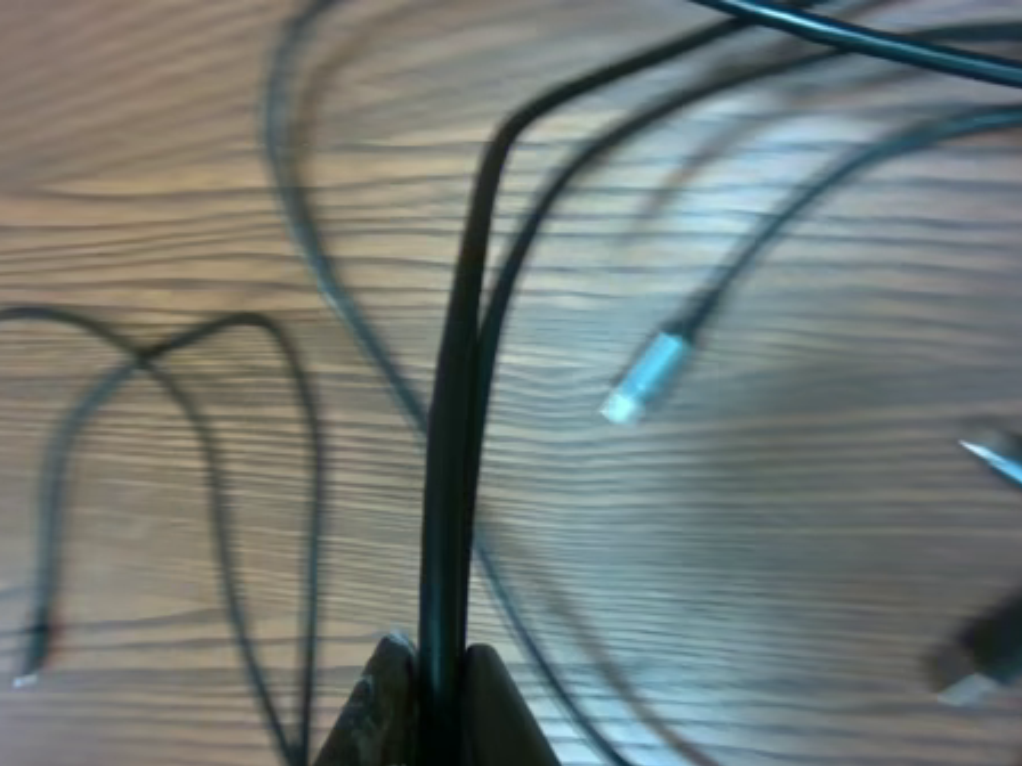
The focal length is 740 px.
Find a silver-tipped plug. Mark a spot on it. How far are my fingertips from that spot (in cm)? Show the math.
Where the fingertips would meet: at (454, 678), depth ≈ 9.5 cm
Silver-tipped plug: at (662, 356), depth ≈ 20.3 cm
Forward = object depth − fingertip depth = 20.3 − 9.5 = 10.8 cm
Right of the fingertips ≈ 5.7 cm
Down from the fingertips ≈ -4.9 cm
Total distance = √(forward² + right² + down²) = √(10.8² + 5.7² + (-4.9)²) = 13.2 cm
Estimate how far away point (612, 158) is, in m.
0.209
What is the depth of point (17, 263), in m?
0.293
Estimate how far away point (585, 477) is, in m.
0.226
